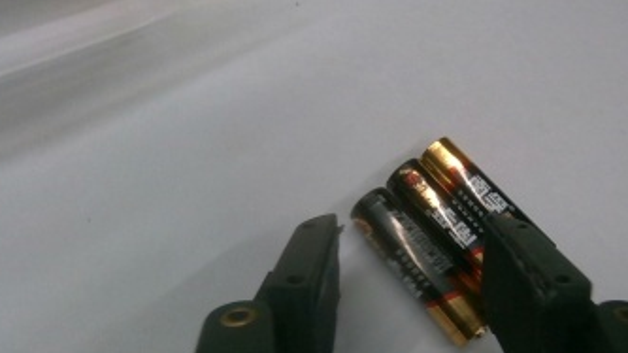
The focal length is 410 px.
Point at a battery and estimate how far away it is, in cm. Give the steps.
Location: (417, 259)
Edge pixels: (364, 195), (482, 335)
Size in the image = √((482 - 364)² + (335 - 195)²) = 183 px
Real size ≈ 5.2 cm
Distance = focal length × real size / size in the image = 410 × 5.2 / 183 = 11.7 cm
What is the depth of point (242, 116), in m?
0.144
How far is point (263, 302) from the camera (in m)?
0.071
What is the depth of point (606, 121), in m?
0.170
